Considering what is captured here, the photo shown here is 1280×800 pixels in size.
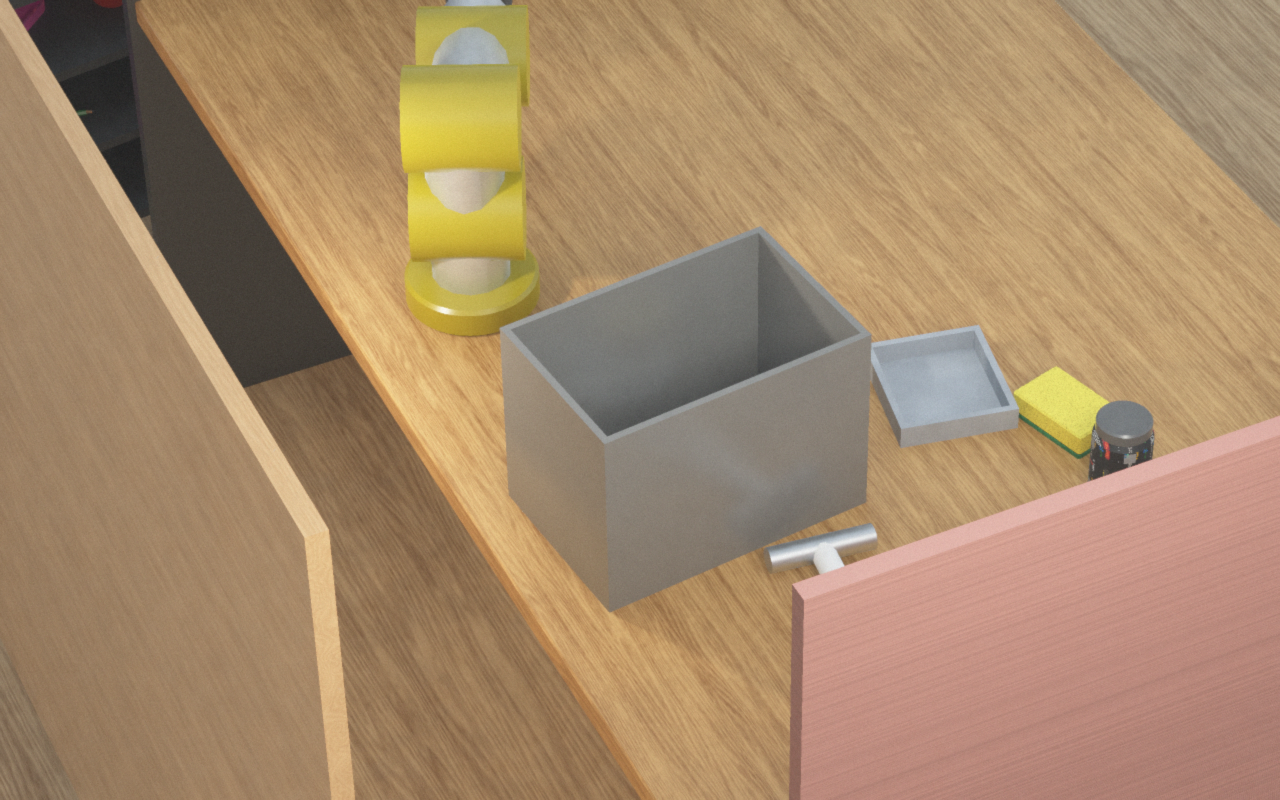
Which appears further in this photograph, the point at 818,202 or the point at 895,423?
the point at 818,202

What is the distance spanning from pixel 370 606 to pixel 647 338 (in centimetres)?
95.2

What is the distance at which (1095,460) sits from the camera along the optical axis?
11.915 ft

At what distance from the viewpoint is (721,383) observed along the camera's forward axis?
3781 millimetres

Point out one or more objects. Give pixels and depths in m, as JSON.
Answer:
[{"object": "sponge", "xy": [1060, 410], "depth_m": 3.756}]

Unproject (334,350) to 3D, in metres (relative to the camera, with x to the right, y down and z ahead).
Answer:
(-0.403, -0.065, 4.859)

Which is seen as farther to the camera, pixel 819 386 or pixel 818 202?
pixel 818 202

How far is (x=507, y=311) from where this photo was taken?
12.783 ft

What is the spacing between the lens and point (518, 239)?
12.596 ft

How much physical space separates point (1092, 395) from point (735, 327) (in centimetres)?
37.4

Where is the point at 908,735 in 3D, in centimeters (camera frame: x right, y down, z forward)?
(21.9, 27.4, 300.3)

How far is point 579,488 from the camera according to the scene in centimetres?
354.0

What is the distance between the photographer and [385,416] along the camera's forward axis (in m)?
4.782

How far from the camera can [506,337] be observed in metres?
3.567

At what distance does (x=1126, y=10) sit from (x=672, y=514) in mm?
2125

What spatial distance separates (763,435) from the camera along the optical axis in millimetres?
3558

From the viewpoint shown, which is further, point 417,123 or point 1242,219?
point 1242,219

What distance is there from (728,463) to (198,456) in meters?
0.657
